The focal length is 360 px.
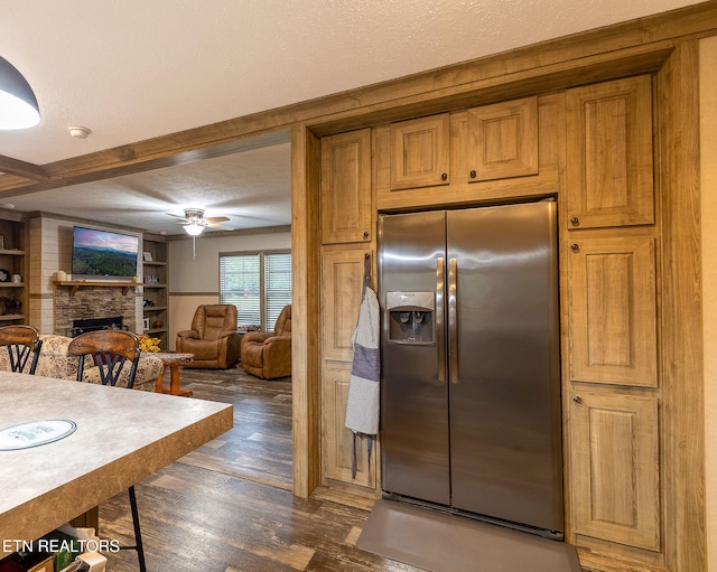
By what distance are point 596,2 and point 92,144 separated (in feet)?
11.1

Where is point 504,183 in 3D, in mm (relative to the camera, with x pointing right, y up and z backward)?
(805, 567, -1984)

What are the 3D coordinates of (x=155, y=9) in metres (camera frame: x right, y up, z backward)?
(-0.84, 1.15, -1.50)

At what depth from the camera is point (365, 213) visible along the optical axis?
2311 mm

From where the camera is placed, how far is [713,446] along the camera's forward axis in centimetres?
152

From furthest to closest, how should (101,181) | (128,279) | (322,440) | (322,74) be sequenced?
(128,279), (101,181), (322,440), (322,74)

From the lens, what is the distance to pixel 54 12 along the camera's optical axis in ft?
4.92

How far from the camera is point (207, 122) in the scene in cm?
248

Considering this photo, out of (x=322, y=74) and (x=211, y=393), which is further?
(x=211, y=393)

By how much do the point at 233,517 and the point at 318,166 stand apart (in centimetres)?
224

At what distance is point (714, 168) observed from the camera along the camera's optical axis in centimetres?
153

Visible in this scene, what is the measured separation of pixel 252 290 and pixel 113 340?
222 inches

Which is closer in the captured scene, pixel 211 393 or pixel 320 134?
pixel 320 134

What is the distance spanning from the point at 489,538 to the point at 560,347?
3.52 ft

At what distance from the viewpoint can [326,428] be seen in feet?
7.84

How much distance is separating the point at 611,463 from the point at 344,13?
8.00 ft

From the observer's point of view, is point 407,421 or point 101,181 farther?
point 101,181

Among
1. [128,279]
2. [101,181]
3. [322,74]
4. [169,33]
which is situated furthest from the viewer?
[128,279]

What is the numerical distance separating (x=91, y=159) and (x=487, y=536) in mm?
4015

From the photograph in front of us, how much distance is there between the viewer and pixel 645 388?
68.6 inches

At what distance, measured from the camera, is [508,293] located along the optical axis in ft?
6.37

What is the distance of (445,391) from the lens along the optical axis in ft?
6.74

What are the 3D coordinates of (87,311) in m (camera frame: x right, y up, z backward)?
(-4.68, -0.45, -6.23)
